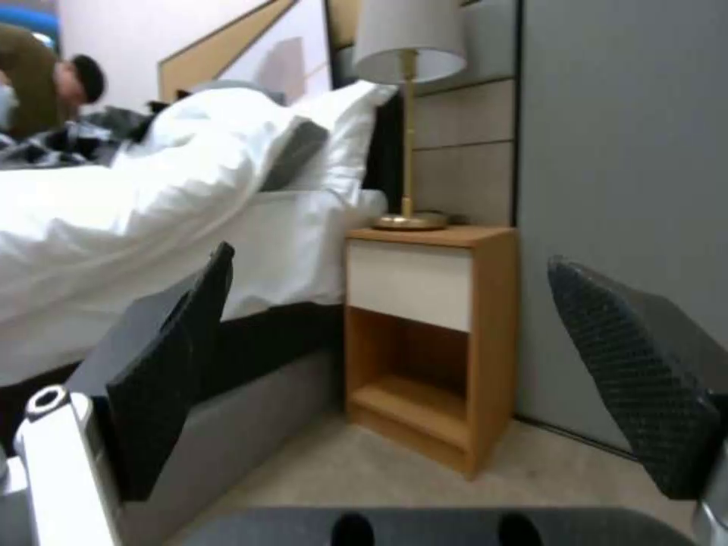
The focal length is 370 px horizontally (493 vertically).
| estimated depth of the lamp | 101.1 cm |
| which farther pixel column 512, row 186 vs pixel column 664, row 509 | Pixel column 512, row 186 |
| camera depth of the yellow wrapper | Yellow wrapper not found |
